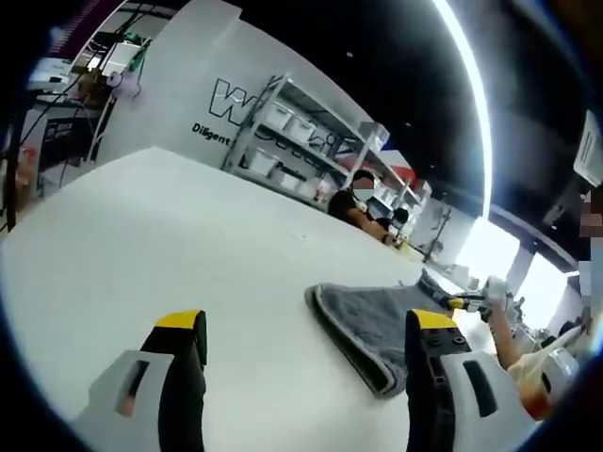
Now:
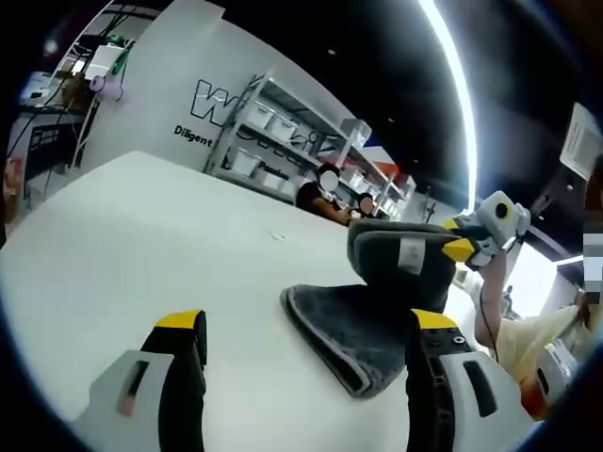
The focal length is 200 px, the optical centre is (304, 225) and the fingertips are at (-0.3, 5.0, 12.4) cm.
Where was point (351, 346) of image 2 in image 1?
[376, 345]
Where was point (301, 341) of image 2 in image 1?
[327, 339]
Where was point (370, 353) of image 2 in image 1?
[392, 352]
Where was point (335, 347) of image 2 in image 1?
[362, 345]
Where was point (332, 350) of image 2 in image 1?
[359, 349]
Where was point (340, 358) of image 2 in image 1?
[367, 356]
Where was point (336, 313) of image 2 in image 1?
[361, 312]
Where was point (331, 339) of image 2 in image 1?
[357, 338]
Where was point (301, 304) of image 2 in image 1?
[327, 302]
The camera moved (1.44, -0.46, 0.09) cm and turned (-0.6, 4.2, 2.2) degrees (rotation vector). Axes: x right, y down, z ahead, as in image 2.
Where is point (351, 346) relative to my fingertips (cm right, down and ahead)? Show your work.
In image 1: (376, 345)
Lens distortion: too large to triangulate
Depth by eye ≈ 16.4 cm
Right of the camera ≈ 4.5 cm
Down from the camera ≈ 11.6 cm
Offset = (right, down, depth) - fingertips = (4.5, 11.6, 16.4) - (-0.3, 5.0, 12.4) = (4.8, 6.6, 4.0) cm
Between the fingers? no
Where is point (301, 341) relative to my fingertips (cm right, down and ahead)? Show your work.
In image 1: (327, 339)
Lens distortion: too large to triangulate
Depth by eye ≈ 17.0 cm
Right of the camera ≈ -0.3 cm
Down from the camera ≈ 11.1 cm
Offset = (right, down, depth) - fingertips = (-0.3, 11.1, 17.0) - (-0.3, 5.0, 12.4) = (0.0, 6.1, 4.6) cm
Between the fingers? no
